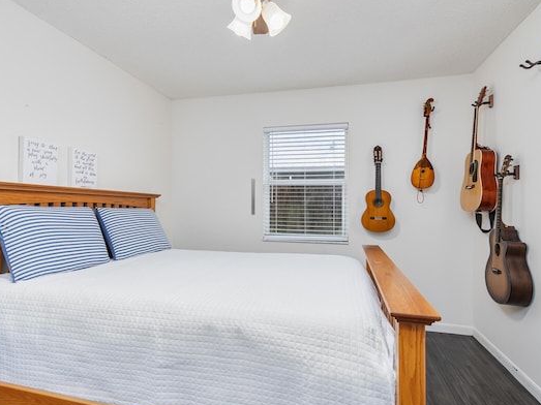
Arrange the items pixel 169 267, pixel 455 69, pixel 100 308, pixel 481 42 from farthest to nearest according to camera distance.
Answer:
pixel 455 69
pixel 481 42
pixel 169 267
pixel 100 308

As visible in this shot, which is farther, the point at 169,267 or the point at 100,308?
the point at 169,267

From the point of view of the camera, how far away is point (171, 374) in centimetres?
115

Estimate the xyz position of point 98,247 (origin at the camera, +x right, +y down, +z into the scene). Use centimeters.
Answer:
(-111, 29, 189)

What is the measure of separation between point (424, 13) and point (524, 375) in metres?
2.44

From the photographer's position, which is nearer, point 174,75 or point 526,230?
point 526,230

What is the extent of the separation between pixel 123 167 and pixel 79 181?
20.1 inches

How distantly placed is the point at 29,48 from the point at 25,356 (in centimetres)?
188

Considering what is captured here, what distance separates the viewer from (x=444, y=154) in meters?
2.79

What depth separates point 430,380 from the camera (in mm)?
1914

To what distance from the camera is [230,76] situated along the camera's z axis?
113 inches

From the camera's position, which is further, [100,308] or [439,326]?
[439,326]

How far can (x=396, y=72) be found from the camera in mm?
2749

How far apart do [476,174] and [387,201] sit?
748 mm

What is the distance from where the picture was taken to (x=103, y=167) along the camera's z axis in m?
2.52

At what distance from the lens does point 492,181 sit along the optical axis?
2.21m

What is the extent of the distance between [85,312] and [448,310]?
2.95 metres

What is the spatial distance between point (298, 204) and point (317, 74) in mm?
1298

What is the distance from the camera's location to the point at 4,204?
5.48 ft

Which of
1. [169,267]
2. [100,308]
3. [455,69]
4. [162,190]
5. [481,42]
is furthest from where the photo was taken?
[162,190]

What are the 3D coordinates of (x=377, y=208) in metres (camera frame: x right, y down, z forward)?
(1.03, 0.06, 2.84)

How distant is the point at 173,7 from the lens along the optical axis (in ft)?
6.16

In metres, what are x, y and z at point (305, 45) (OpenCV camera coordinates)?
(0.27, -1.22, 2.31)
